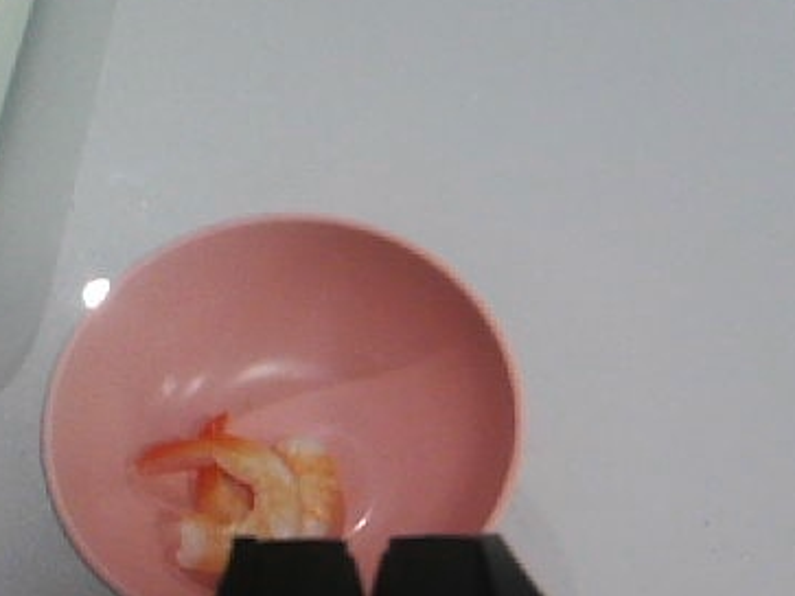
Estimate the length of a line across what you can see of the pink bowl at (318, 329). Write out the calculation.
True size ≈ 13.6 cm
Edge pixels: (44, 464), (509, 356)
Apparent size = √((509 − 44)² + (464 − 356)²) = 477 px
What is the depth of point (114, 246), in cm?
40.5
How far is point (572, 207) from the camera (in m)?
0.415
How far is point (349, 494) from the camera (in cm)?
34.5
